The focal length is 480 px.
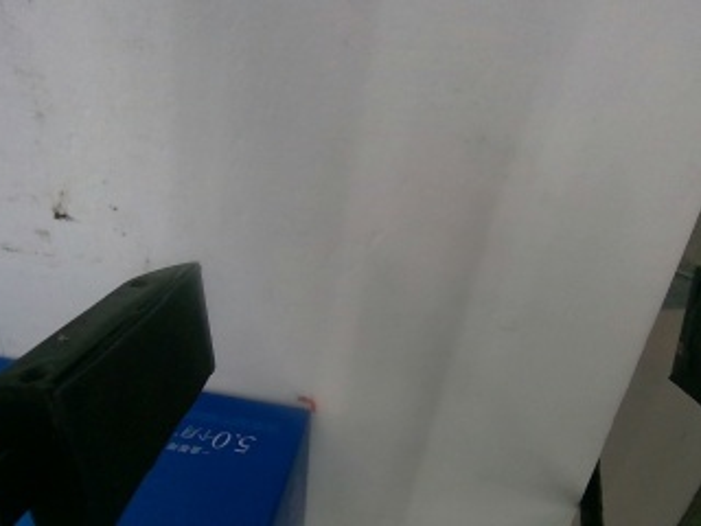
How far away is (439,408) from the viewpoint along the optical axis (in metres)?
0.224

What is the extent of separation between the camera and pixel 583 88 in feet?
0.533

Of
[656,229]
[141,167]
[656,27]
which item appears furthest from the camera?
[141,167]

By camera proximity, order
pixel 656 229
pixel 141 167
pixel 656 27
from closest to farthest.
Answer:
pixel 656 27
pixel 656 229
pixel 141 167

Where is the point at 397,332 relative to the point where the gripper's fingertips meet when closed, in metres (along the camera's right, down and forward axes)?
(0.001, 0.023, 0.099)

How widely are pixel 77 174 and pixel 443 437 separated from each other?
20.0cm

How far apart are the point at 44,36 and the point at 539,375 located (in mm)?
241

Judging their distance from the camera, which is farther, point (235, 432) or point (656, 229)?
point (235, 432)

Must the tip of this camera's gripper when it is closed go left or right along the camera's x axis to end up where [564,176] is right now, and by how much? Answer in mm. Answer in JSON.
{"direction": "right", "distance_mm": 62}

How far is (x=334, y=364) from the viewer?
222 millimetres

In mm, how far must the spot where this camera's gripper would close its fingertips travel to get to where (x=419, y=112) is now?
89

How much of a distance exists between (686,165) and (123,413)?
19.4cm

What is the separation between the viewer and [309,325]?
0.709 ft

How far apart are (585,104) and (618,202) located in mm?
41

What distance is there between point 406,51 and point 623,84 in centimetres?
7.8

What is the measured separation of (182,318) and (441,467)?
0.197m

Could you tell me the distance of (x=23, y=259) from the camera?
0.224 metres

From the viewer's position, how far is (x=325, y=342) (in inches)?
8.60

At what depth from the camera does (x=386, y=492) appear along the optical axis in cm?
24.9

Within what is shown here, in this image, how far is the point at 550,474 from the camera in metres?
0.231

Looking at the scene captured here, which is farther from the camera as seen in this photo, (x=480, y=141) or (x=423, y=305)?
(x=423, y=305)

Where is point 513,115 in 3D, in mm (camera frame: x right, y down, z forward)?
(60, -54, 169)

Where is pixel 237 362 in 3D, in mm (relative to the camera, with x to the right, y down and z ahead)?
(-52, 47, 229)

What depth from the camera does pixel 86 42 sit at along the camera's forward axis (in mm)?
183

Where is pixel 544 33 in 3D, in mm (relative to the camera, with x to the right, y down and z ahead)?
(67, -79, 158)

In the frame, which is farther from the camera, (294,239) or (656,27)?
(294,239)

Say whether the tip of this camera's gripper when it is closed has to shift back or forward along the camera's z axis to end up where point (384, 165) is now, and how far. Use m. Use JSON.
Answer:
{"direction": "forward", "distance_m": 0.072}
